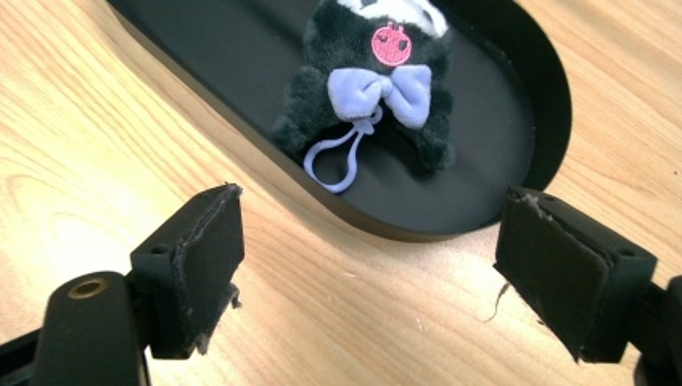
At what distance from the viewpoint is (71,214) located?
0.170m

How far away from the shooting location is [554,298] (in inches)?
3.03

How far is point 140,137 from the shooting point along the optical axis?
185mm

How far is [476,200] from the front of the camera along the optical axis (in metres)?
0.191

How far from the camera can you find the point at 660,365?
0.059 m

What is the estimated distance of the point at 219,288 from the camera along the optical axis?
0.082 m

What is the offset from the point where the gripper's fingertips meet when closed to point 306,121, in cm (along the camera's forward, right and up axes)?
(5.2, -2.5, 4.0)

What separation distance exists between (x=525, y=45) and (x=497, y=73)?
0.066 ft

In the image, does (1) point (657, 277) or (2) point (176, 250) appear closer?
(2) point (176, 250)

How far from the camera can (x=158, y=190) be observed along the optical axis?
17.8 cm

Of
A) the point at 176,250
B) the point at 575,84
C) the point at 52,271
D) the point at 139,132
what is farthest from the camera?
the point at 575,84

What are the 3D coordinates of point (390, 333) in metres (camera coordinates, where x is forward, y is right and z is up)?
(0.170, 0.024, -0.069)

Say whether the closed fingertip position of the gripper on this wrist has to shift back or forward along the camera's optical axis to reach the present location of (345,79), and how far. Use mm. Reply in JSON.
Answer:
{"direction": "forward", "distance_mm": 43}

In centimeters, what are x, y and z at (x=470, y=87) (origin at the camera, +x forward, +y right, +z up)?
(21.1, 7.9, 6.3)

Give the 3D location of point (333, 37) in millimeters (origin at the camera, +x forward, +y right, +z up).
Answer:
(160, -3, 71)

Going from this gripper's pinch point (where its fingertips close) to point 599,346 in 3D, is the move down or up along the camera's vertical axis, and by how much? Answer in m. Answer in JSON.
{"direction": "down", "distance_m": 0.023}

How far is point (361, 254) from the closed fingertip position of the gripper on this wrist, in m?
0.071

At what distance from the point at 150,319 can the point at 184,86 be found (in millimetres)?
163

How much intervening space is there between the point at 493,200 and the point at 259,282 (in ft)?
0.430

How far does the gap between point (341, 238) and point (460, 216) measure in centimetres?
6.5

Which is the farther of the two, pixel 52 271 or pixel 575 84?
pixel 575 84

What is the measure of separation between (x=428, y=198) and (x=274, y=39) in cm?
13.0

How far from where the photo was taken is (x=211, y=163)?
18.5 centimetres

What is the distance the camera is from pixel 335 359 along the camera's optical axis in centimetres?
16.4

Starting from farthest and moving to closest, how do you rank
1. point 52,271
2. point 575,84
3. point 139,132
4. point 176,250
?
point 575,84
point 139,132
point 52,271
point 176,250

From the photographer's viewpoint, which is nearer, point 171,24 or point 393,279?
point 393,279

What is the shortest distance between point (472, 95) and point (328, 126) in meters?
0.098
